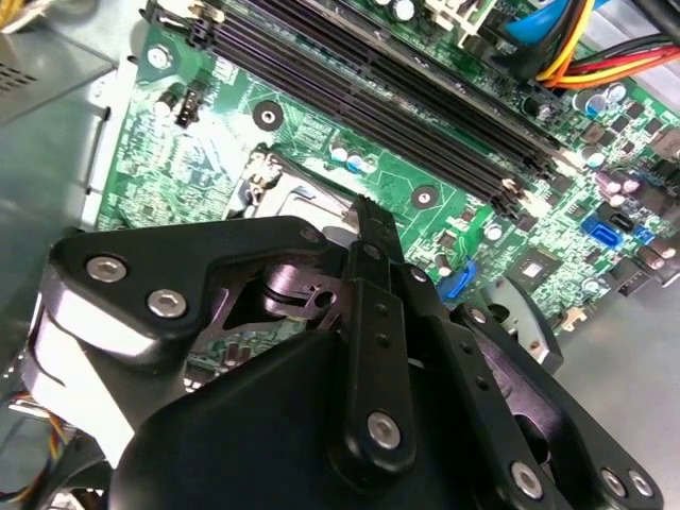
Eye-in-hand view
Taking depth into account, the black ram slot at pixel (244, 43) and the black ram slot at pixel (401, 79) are 5.7 centimetres apart.
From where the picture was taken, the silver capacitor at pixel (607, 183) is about 17.4 centimetres away.
